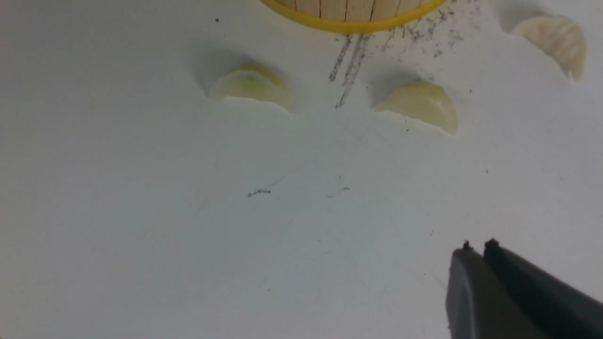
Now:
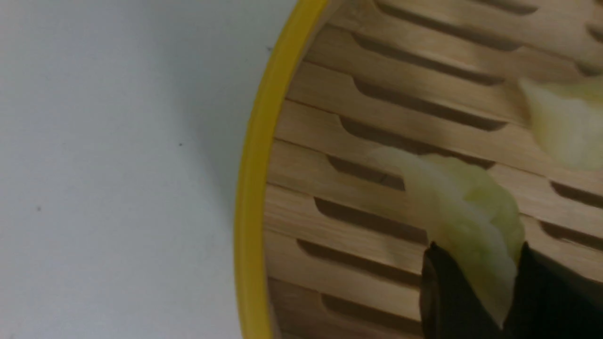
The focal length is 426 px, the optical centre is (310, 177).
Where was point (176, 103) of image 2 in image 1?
out of view
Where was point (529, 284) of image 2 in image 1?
on the gripper
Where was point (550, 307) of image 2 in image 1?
on the gripper
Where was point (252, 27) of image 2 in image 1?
out of view
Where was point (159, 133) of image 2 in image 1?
out of view
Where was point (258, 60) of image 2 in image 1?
out of view
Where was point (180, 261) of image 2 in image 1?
out of view
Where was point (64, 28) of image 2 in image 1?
out of view
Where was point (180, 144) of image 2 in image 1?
out of view
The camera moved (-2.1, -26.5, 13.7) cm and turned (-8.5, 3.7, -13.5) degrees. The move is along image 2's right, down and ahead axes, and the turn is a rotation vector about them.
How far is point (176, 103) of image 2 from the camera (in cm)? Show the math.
In image 1: out of view, so can't triangulate
Depth ≈ 17.5 cm
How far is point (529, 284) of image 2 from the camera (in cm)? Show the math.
In image 1: it moves with the camera, so can't triangulate
Depth ≈ 9.4 cm
